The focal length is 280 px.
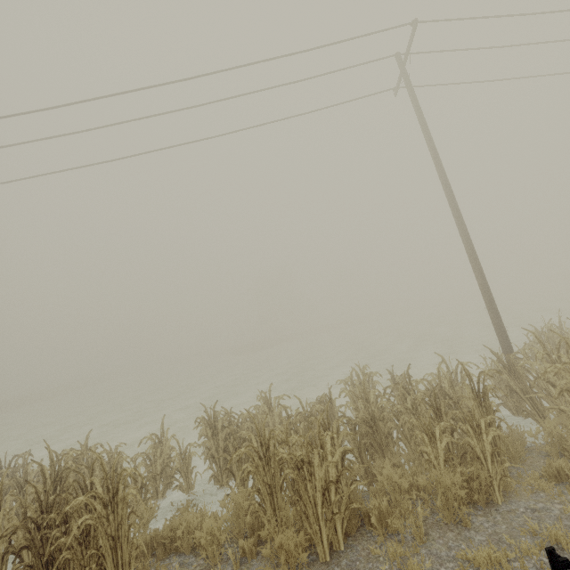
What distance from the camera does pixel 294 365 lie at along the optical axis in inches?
1070

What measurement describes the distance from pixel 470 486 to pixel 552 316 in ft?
77.7

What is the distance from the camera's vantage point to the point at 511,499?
4062mm

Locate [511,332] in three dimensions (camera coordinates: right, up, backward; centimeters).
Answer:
(1445, -304, -1817)

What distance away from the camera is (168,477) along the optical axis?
23.5 feet

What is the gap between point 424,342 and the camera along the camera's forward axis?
23047 mm

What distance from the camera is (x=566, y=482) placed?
4148 millimetres

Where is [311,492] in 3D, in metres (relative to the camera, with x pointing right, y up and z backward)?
(0.35, -2.80, -3.85)

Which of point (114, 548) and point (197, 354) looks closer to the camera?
point (114, 548)

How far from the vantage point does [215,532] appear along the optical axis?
13.6 ft

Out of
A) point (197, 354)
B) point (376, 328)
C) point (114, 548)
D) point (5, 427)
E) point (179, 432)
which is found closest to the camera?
point (114, 548)

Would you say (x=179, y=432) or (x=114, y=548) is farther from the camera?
(x=179, y=432)

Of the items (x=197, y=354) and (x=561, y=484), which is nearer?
(x=561, y=484)

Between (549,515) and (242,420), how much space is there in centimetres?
577

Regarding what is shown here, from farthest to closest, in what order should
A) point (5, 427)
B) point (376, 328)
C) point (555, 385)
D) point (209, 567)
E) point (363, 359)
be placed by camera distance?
point (376, 328) > point (5, 427) > point (363, 359) > point (555, 385) > point (209, 567)

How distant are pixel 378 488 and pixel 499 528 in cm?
165

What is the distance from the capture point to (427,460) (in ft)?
13.8

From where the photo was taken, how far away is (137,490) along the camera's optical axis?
571cm

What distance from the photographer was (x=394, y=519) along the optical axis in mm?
3900
